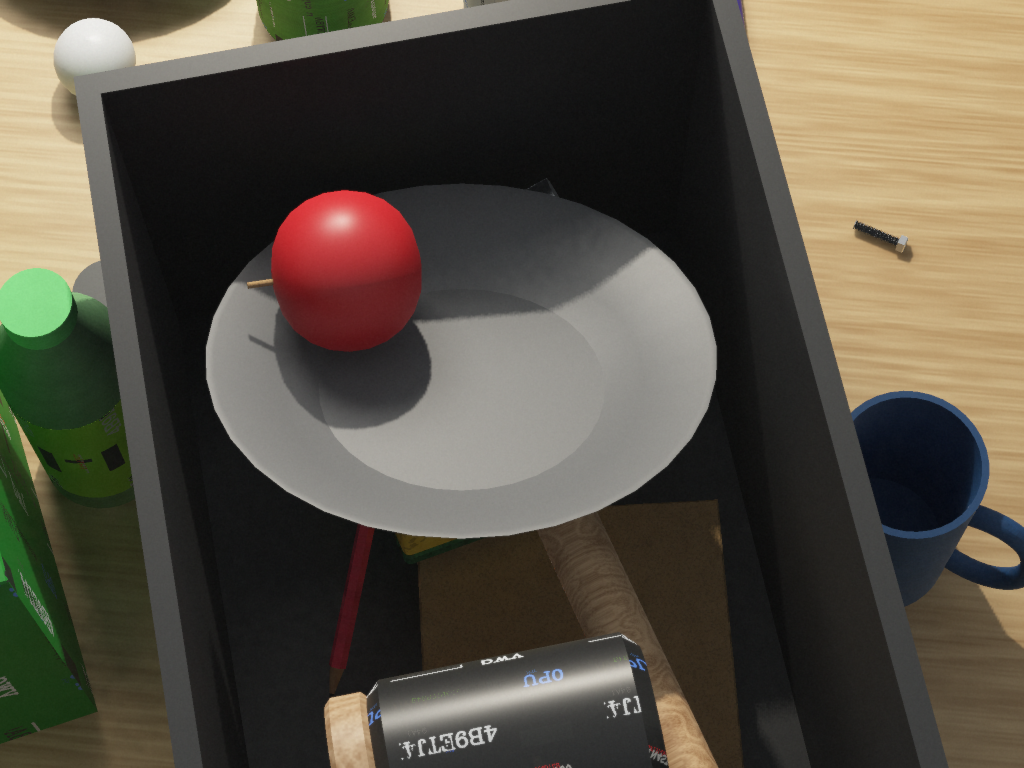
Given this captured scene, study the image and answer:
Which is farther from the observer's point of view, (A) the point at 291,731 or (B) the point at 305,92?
(A) the point at 291,731

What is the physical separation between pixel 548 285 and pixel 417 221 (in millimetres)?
62

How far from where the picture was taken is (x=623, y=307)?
93.2 cm

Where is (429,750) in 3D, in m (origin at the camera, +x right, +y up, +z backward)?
(-0.028, -0.125, -0.785)

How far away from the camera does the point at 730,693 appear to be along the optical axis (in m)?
0.96

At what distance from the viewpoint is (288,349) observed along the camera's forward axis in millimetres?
916

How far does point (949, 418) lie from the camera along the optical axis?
969 mm

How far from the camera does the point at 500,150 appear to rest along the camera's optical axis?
39.26 inches

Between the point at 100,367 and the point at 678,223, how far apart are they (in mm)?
297

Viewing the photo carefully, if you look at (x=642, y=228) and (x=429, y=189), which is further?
(x=642, y=228)

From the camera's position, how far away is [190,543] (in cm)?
91.6

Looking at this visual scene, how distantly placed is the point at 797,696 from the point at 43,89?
1.558 feet

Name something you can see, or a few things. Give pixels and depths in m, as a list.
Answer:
- bottle [65,386]: 0.939 m
- ball [91,50]: 1.104 m

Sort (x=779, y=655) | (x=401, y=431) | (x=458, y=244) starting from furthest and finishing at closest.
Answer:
(x=779, y=655), (x=458, y=244), (x=401, y=431)

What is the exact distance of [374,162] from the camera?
984 mm

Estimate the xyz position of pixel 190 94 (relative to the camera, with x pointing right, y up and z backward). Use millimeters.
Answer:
(-126, 114, -903)

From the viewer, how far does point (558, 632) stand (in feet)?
3.18

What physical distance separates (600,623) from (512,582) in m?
0.10
